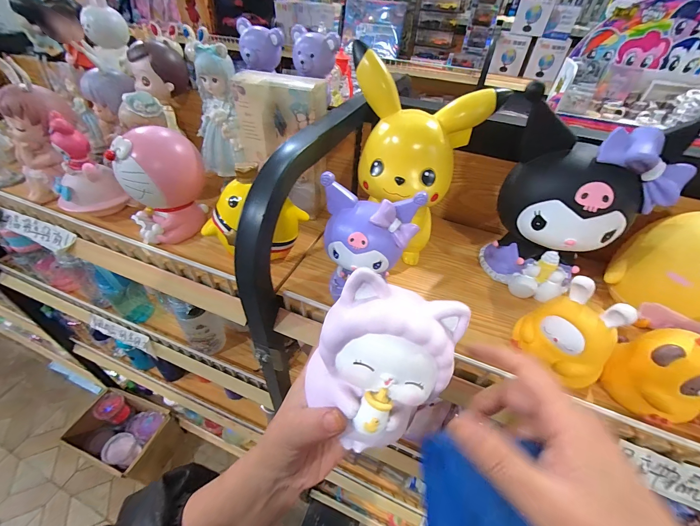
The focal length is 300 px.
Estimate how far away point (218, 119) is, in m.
0.44
